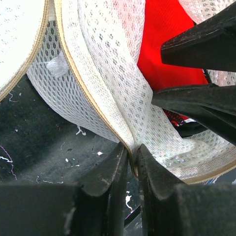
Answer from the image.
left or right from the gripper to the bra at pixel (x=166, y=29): Right
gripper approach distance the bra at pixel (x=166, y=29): 64 mm
